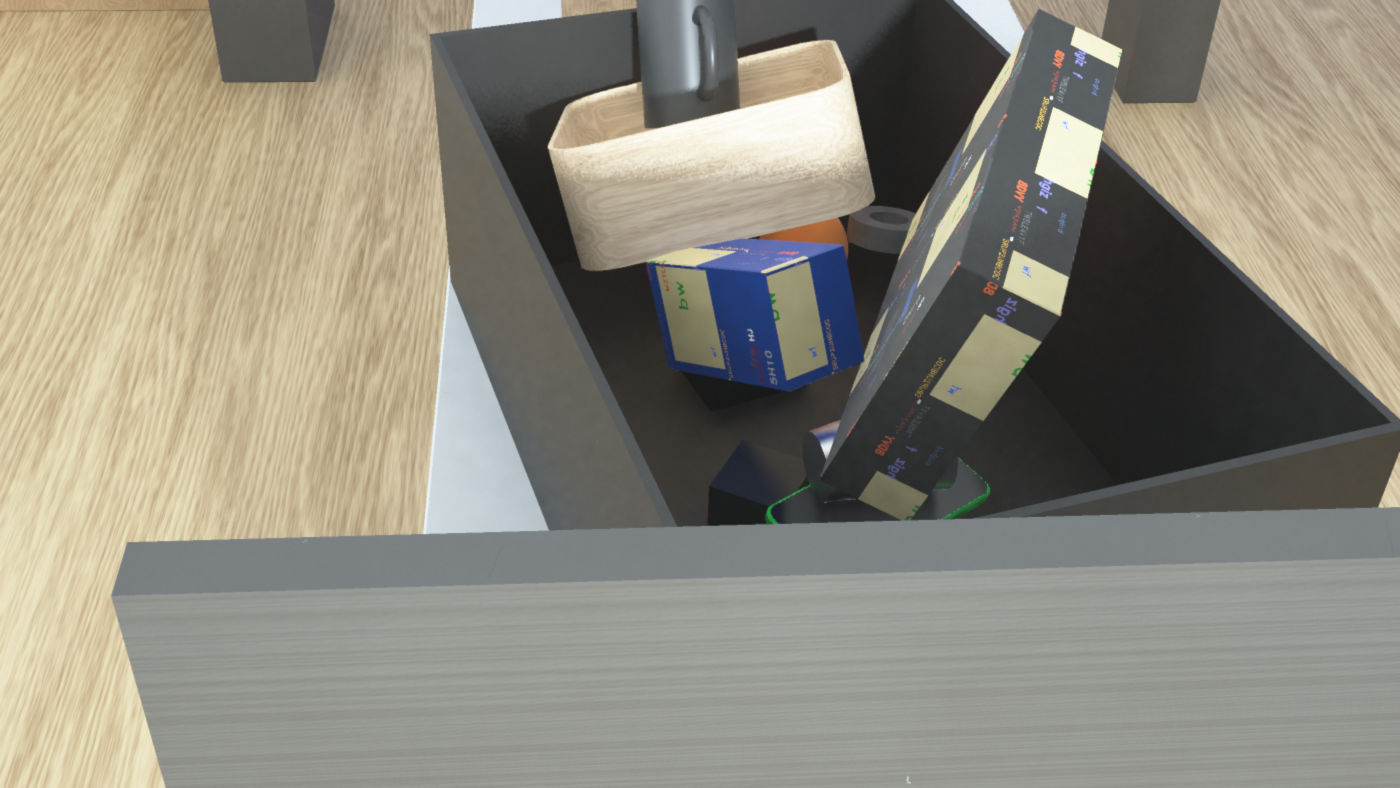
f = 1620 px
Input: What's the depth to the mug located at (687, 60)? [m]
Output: About 1.16 metres.
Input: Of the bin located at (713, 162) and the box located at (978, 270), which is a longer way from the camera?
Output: The bin.
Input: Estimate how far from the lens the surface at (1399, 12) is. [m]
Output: About 3.39 metres.
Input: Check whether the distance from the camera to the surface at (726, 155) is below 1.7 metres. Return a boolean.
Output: True
